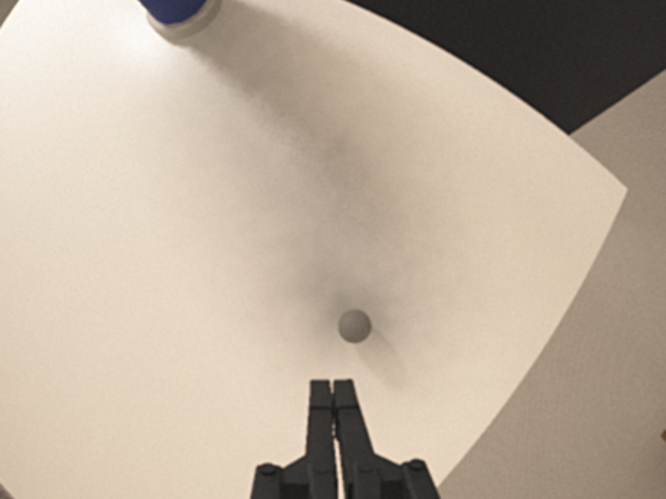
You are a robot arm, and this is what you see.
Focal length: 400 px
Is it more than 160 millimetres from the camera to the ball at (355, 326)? Yes.
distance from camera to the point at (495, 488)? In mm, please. 989 millimetres.
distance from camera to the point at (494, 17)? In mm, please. 545 millimetres.
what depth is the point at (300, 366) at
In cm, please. 36.1 centimetres.
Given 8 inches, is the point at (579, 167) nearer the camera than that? No.
